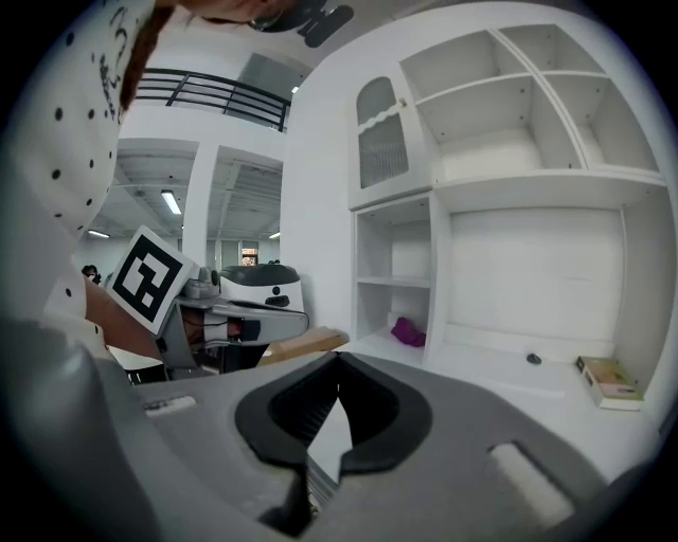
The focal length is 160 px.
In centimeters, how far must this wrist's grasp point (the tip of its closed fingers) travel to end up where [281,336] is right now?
6.8

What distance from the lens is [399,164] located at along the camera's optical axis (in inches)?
15.84

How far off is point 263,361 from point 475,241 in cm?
95.1

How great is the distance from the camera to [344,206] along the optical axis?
937mm

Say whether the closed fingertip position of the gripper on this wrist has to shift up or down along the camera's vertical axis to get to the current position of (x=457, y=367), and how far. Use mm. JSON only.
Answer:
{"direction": "down", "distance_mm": 226}

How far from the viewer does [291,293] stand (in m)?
1.030

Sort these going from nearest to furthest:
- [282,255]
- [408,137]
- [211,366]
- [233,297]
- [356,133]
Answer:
[211,366] → [408,137] → [356,133] → [233,297] → [282,255]

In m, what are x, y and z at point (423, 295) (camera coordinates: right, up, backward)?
(0.343, -0.100, -0.619)

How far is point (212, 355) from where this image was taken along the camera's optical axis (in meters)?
0.136

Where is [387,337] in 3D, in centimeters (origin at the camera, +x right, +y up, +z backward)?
(18.7, -26.1, -60.1)

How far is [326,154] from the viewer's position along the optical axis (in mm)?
1056

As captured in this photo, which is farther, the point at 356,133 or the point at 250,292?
the point at 250,292

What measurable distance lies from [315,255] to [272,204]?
304.2 centimetres

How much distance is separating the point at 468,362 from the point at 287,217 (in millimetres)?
1748

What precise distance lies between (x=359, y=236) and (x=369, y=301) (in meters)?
0.251

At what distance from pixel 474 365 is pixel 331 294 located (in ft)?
2.799

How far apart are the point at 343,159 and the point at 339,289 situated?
85.1 cm

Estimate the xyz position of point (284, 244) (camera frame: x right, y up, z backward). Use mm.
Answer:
(-594, 295, -1645)

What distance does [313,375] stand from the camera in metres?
0.075

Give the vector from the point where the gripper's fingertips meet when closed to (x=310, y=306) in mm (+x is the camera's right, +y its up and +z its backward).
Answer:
(-229, -227, -1159)

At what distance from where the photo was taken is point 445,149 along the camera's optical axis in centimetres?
49.0

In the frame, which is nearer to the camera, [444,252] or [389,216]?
[444,252]

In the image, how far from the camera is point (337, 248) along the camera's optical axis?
1000 mm

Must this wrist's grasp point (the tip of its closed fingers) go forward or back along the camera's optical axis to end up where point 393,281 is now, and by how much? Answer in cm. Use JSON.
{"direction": "forward", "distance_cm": 36.1}

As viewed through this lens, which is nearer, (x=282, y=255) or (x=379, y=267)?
(x=379, y=267)

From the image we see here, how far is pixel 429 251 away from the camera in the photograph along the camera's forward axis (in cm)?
59.5

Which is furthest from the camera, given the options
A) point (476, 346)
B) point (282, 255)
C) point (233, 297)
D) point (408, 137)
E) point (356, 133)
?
point (282, 255)
